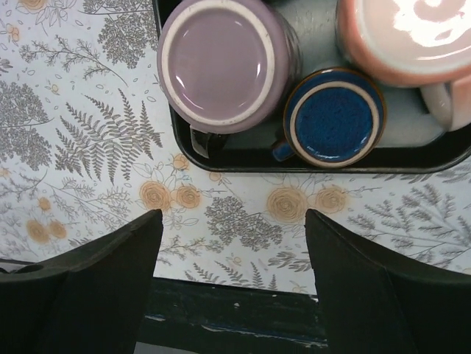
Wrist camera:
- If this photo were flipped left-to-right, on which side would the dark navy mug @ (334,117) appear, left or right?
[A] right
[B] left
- B
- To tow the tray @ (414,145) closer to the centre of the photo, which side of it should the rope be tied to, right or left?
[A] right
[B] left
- B
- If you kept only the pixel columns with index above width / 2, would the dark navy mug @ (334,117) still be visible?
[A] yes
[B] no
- A
